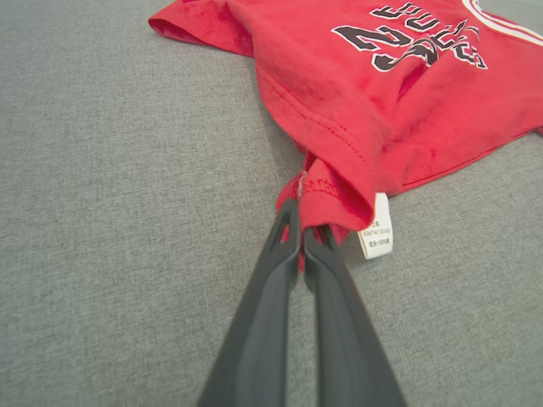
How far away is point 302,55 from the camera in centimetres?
16.2

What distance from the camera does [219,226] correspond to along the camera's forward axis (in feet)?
0.462

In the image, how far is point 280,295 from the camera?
0.067 metres

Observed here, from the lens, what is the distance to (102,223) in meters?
0.137

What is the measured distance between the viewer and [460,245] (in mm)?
149

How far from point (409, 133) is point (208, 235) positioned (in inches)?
5.71

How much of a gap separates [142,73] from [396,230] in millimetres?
195

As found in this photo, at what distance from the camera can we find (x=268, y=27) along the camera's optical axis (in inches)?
7.36

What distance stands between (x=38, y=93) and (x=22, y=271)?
0.120 meters

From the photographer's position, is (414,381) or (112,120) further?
(112,120)

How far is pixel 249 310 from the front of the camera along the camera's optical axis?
63mm

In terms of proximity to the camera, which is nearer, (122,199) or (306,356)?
(306,356)

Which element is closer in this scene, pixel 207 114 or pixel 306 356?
pixel 306 356

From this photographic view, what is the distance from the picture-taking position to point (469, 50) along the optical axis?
0.219 m

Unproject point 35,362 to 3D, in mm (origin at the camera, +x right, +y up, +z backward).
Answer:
(-93, -62, -110)

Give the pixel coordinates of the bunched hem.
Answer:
[324, 198]

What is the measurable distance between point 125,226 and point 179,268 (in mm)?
35

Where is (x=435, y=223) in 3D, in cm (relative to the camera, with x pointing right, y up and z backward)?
(9.4, -1.1, -15.3)
